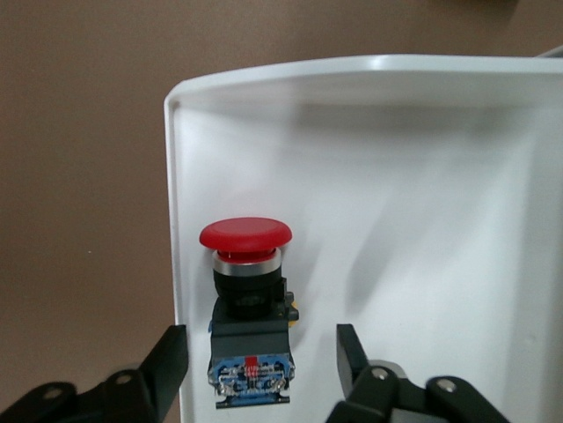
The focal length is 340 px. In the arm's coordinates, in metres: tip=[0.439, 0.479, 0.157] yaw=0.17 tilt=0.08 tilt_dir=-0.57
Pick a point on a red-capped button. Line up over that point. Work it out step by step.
Red-capped button: pixel (251, 238)
Where the gripper would land: (261, 337)
Error right in the picture: about -0.002 m
Error up in the picture: about 0.053 m
Picture right, in the arm's axes = (cos(yaw), sin(yaw)) = (cos(0.17), sin(0.17)) = (0.986, 0.169)
Picture up, in the arm's axes = (-sin(yaw), cos(yaw)) = (-0.169, 0.986)
Move = error right * picture right + error up * picture up = -0.002 * (0.986, 0.169) + 0.053 * (-0.169, 0.986) = (-0.011, 0.052) m
Target = tip + move = (0.439, 0.479) + (-0.011, 0.052) = (0.428, 0.531) m
Length of the move = sqrt((-0.011)^2 + 0.052^2) = 0.053 m
Already lined up (within 0.02 m)? 0.053 >= 0.02, so no
